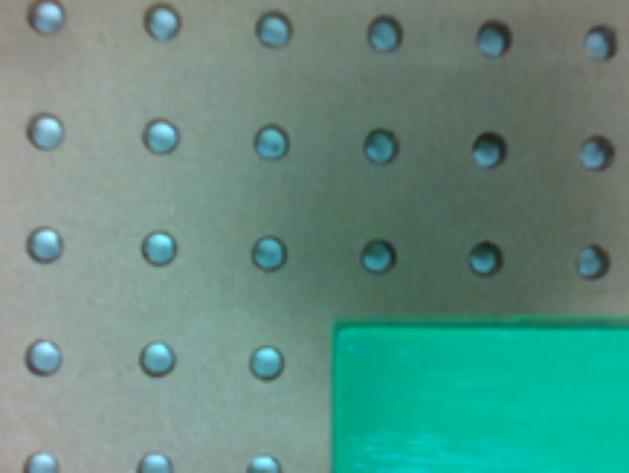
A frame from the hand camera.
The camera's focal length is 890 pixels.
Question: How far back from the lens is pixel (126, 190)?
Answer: 202 mm

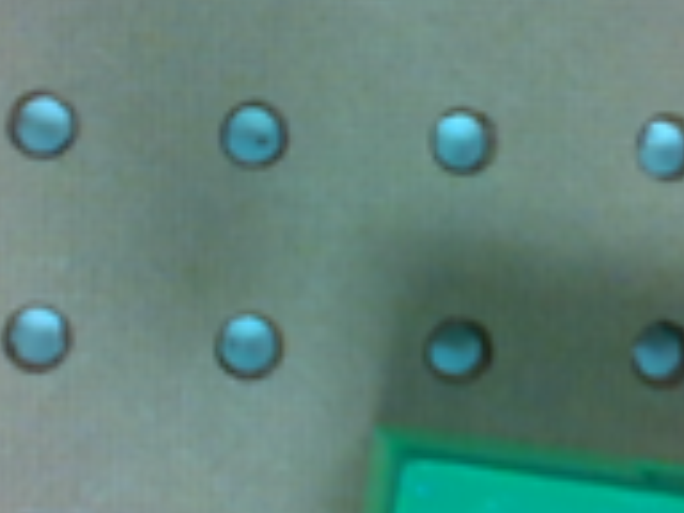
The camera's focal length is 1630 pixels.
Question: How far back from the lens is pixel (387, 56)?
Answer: 198 mm

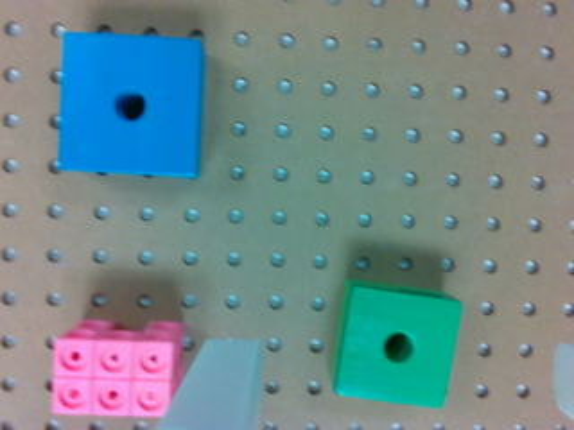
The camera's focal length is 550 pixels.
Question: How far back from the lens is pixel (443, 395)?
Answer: 300 mm

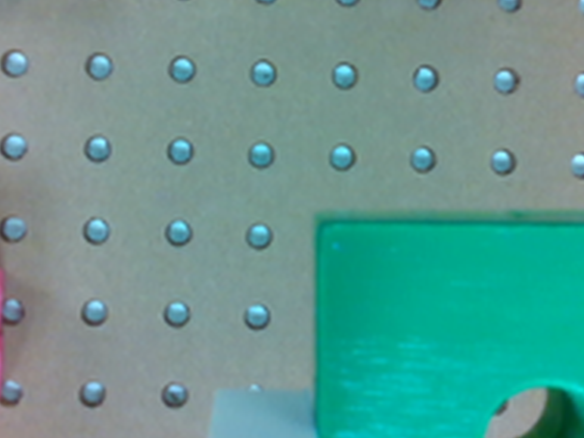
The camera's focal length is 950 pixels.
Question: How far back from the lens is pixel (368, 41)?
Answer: 293 mm

